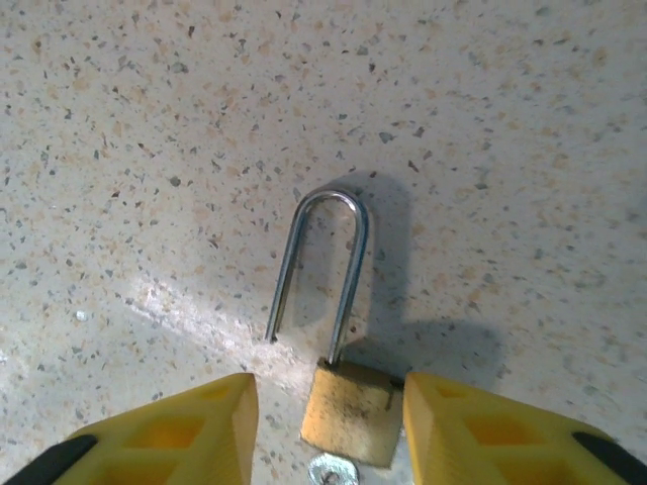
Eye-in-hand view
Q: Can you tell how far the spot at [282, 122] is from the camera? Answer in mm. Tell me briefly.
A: Around 125 mm.
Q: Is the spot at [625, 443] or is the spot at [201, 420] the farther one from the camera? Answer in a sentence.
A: The more distant is the spot at [625, 443].
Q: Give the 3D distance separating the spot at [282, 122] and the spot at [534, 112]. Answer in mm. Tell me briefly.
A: ~75 mm
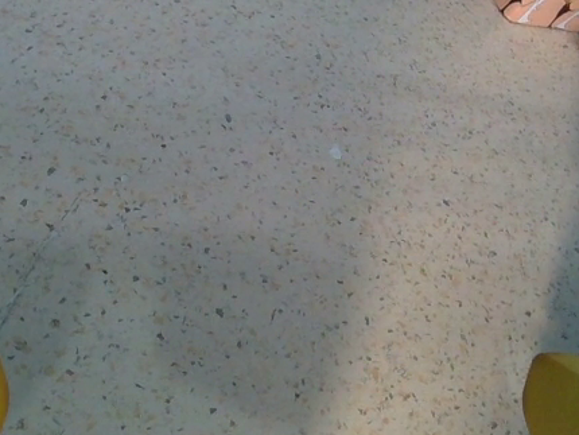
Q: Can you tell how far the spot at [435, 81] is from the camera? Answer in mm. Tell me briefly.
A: Around 361 mm.
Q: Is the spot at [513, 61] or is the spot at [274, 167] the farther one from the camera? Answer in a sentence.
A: The more distant is the spot at [513, 61].
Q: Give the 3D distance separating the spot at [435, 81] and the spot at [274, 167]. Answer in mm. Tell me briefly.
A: ~154 mm
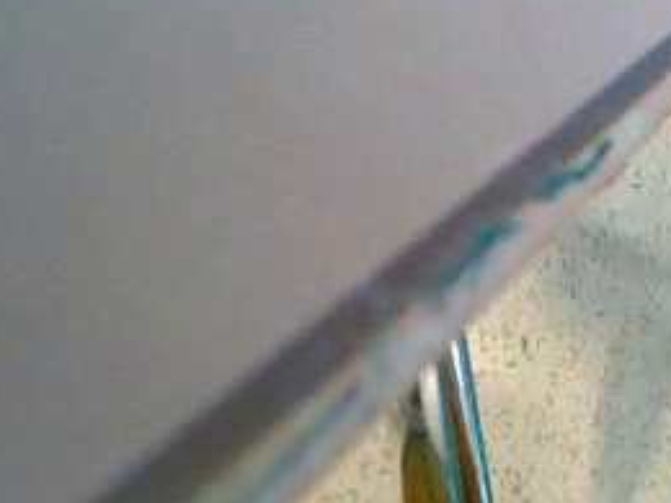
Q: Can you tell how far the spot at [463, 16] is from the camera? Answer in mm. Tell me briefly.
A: Around 74 mm.
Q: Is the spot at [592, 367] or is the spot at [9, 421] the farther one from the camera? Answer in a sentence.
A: The more distant is the spot at [592, 367].
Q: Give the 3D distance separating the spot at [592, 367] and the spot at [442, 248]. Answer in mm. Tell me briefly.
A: ~249 mm
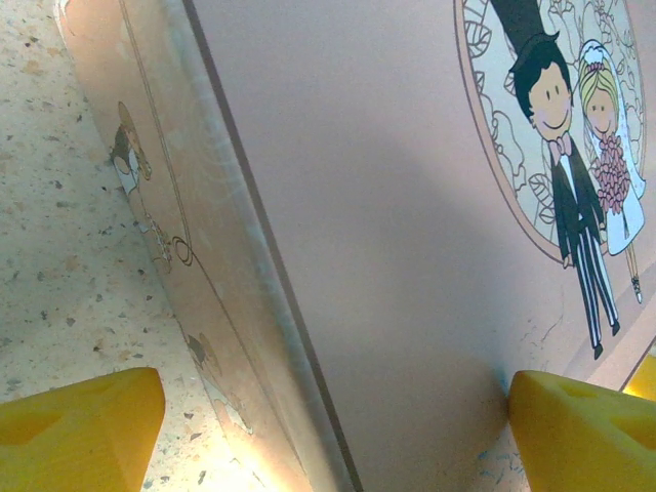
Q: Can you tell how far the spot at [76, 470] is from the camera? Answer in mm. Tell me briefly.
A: Around 65 mm.
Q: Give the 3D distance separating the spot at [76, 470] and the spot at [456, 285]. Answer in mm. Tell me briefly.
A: ~76 mm
